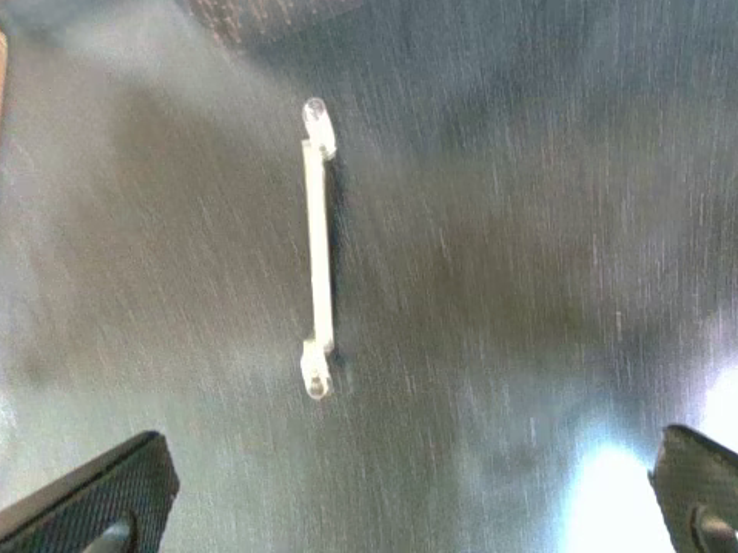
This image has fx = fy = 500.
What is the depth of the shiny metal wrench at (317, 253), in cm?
37.3
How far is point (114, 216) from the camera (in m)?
0.473
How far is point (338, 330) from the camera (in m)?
0.342
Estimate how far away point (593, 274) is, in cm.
27.4
